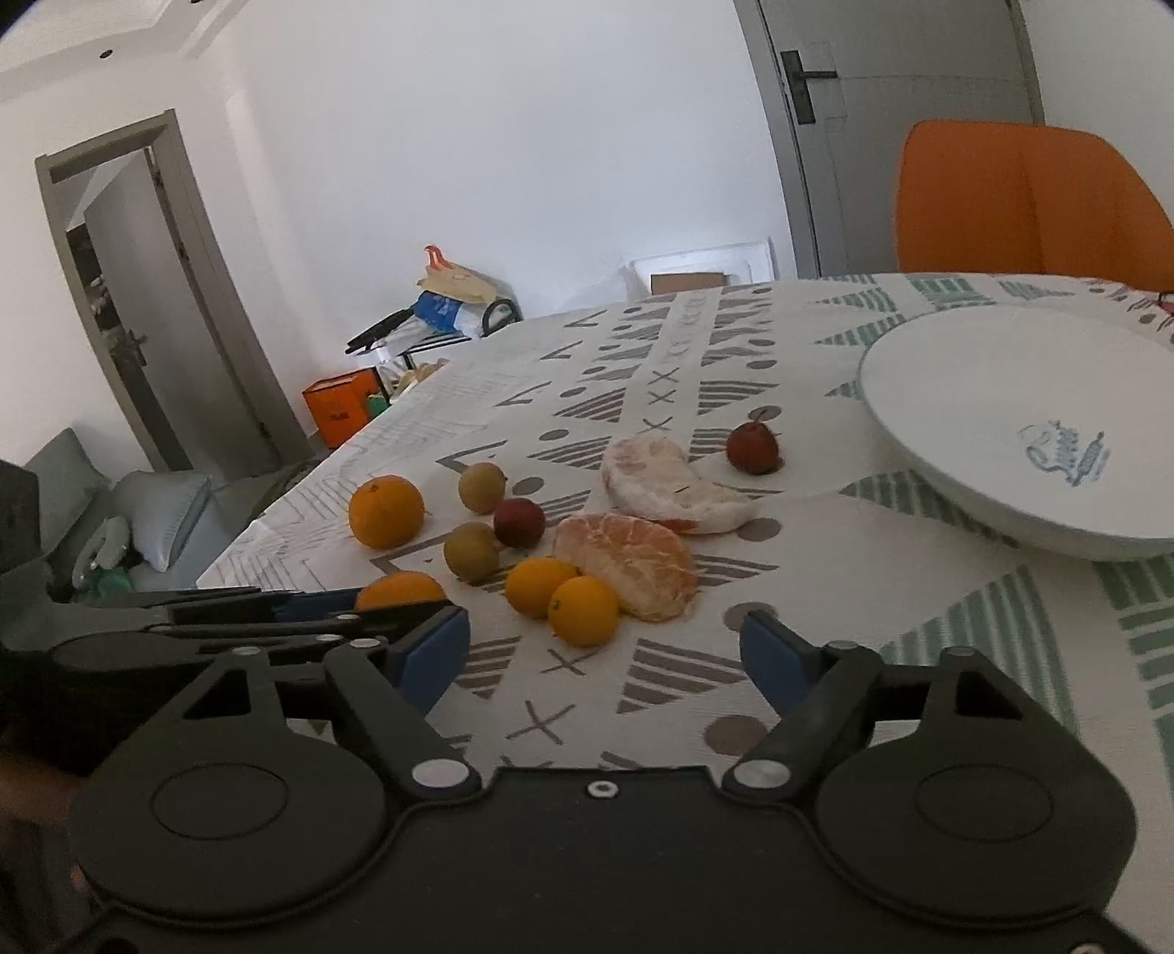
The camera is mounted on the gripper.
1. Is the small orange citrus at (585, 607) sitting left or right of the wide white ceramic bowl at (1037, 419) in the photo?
Left
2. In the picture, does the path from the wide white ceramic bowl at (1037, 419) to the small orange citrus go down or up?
Down
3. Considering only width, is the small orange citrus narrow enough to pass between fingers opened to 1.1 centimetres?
Nope
